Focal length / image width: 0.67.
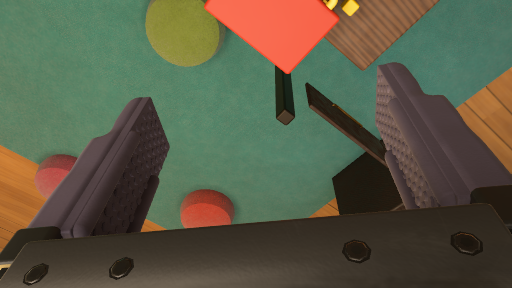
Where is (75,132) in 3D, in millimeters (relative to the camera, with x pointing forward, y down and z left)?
(2097, -70, 1091)

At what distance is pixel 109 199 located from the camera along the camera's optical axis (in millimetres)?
109

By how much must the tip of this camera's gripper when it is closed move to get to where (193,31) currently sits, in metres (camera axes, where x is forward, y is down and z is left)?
(1.408, -0.491, 0.285)

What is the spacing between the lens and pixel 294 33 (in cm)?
82.6

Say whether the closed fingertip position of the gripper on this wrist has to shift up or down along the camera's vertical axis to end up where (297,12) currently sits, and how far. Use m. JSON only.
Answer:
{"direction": "up", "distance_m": 0.287}

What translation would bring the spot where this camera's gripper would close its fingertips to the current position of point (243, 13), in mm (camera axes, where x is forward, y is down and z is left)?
(650, -287, 33)

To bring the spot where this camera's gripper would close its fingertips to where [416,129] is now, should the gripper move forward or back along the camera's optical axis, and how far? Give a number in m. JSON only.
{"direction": "back", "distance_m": 0.052}

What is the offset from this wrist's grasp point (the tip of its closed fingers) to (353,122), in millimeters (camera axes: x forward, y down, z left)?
(1405, -81, -434)

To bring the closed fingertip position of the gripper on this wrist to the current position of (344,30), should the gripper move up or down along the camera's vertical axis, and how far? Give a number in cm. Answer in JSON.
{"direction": "up", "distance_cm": 28.2}

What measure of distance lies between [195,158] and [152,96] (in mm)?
477

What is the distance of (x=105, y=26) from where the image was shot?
171.1 centimetres

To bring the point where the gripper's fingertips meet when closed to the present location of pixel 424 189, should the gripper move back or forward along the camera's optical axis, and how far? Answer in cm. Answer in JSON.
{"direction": "back", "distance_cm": 5.3}

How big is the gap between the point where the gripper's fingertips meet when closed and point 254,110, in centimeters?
181.8

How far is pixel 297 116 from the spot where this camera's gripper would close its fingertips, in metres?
1.84

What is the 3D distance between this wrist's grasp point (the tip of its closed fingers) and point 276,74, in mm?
1249

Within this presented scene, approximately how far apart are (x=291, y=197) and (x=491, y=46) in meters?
1.40

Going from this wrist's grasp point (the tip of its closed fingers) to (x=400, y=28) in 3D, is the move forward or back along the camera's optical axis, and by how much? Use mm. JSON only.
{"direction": "forward", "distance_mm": 749}

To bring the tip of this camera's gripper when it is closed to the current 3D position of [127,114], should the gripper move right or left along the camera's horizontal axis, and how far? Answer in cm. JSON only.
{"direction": "left", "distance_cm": 5.5}

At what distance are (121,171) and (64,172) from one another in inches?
90.89

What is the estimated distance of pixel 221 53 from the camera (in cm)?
177.1
